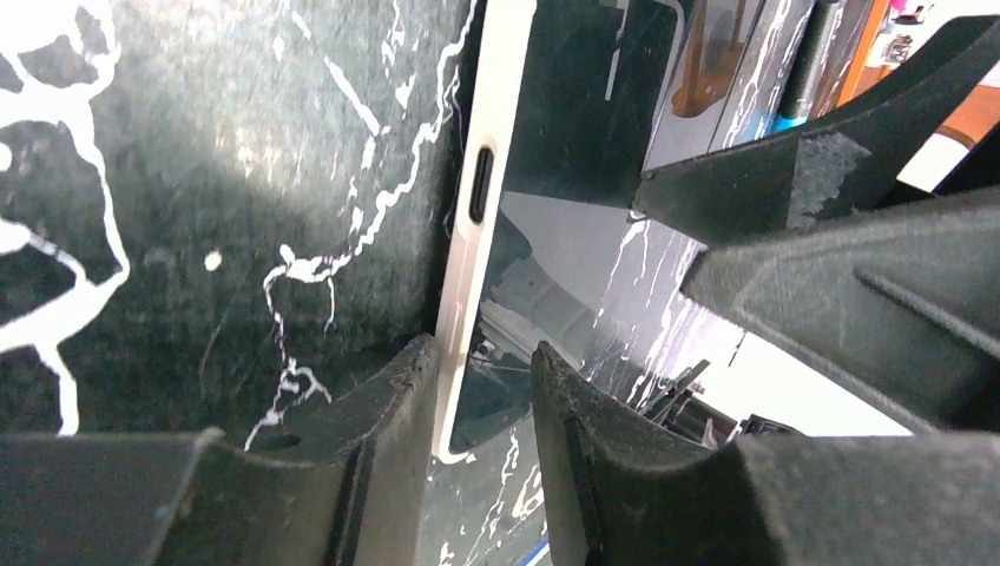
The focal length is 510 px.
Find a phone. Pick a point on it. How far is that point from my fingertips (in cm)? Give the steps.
Where the fingertips would meet: at (482, 348), depth ≈ 14.9 cm
Phone: at (480, 182), depth ≈ 13.4 cm
Ahead = object depth − fingertip depth = 13.4 − 14.9 = -1.5 cm
Right of the fingertips ≈ 0.0 cm
Down from the fingertips ≈ -4.5 cm
Distance = √(ahead² + right² + down²) = √((-1.5)² + 0.0² + (-4.5)²) = 4.7 cm
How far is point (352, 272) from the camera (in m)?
0.12
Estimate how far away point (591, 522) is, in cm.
6.6
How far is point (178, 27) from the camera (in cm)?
7.4
